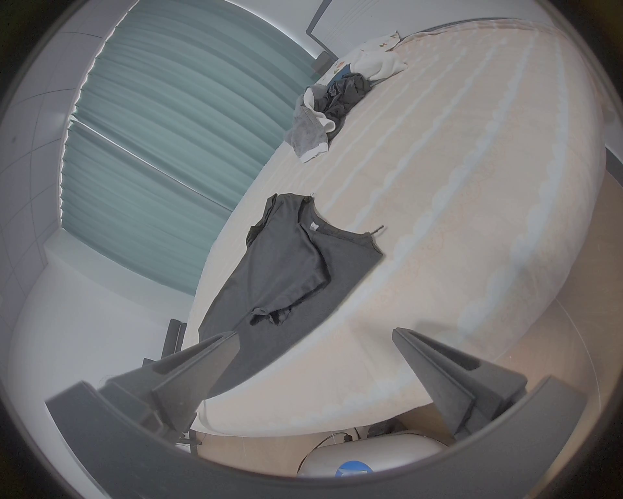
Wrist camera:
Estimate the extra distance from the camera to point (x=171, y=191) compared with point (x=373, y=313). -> Depth difference is 127.4 cm.
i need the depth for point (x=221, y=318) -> I'd estimate 40.2 cm.
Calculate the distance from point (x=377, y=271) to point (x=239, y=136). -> That's roughly 172.9 cm.
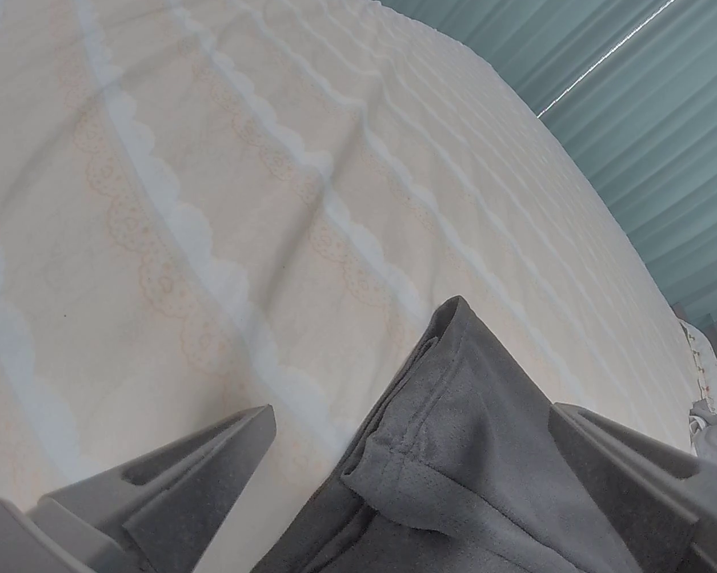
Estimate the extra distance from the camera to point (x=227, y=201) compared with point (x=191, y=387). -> Depth difference is 3.5 cm.
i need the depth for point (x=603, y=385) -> I'd estimate 22.8 cm.
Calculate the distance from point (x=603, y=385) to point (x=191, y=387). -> That's roughly 33.3 cm.
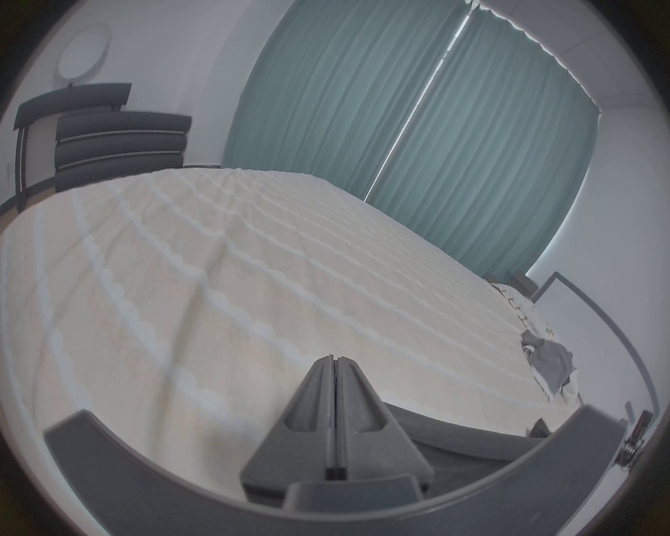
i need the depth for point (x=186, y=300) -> I'd estimate 13.6 cm.
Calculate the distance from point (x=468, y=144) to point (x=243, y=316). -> That's roughly 177.2 cm.
